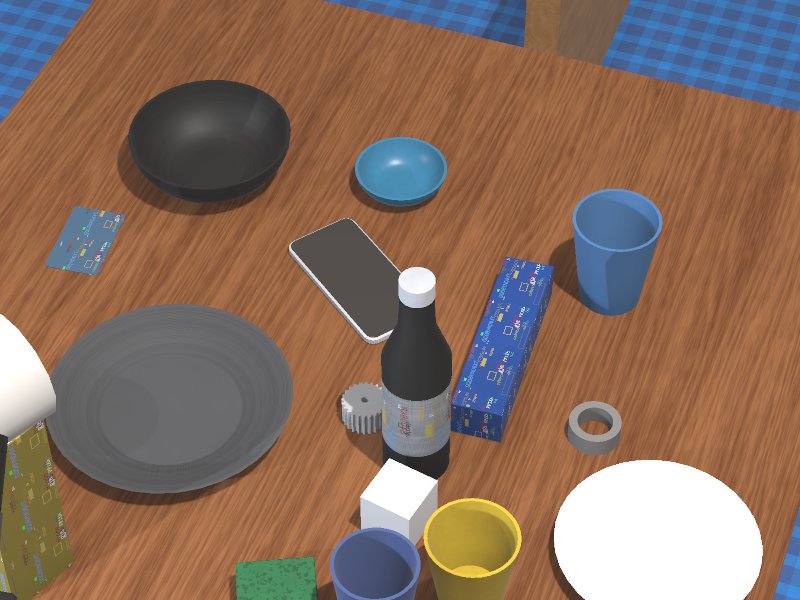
Measure how far the phone at pixel (352, 276) and the bowl at pixel (210, 140) are from each other.
Answer:
0.8ft
how far apart the plate at pixel (169, 398) and point (726, 120)
Answer:
2.2ft
i need the depth for the bowl at pixel (210, 140)
Answer:
6.7ft
depth from camera for point (214, 328)
Answer:
6.1ft
